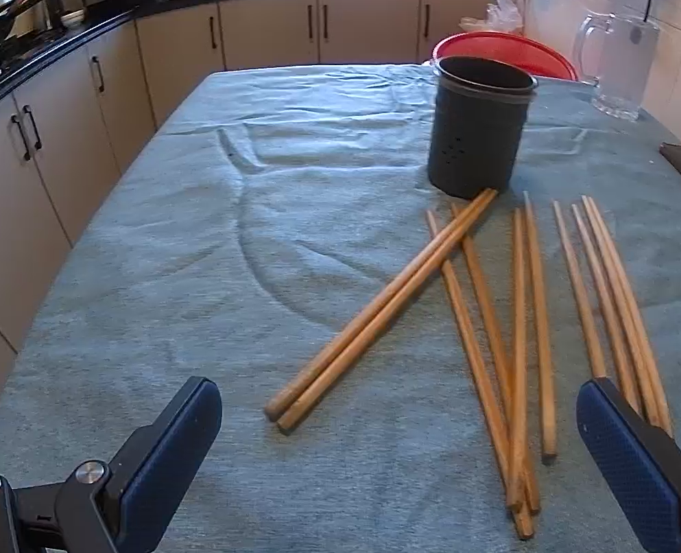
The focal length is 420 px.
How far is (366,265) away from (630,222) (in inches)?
9.52

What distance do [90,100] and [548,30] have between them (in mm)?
1442

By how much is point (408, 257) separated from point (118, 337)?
0.20m

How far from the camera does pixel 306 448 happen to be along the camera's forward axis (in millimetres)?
190

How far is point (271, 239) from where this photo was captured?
301mm

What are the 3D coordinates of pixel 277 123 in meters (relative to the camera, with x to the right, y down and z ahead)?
(-0.073, -0.168, 0.443)

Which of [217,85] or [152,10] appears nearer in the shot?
[217,85]

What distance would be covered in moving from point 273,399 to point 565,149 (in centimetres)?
39.3

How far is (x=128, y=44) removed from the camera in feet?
4.18

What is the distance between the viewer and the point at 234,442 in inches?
7.57

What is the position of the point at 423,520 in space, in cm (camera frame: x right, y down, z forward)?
(3.3, 10.7, 15.9)

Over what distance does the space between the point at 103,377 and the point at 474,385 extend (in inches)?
8.31

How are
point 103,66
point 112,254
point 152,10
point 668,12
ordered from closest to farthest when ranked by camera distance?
1. point 112,254
2. point 668,12
3. point 103,66
4. point 152,10

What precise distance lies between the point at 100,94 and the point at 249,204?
4.063ft

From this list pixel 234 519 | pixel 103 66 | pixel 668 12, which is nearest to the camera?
pixel 234 519

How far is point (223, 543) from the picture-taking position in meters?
0.15

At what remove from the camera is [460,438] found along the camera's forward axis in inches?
7.44

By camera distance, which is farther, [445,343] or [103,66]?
[103,66]

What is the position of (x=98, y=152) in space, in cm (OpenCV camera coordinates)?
(-82.4, -39.5, 120.4)

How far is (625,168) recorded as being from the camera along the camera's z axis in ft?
1.24

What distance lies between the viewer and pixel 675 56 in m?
0.51

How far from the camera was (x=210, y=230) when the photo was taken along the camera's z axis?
1.027ft

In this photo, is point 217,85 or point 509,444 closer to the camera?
point 509,444
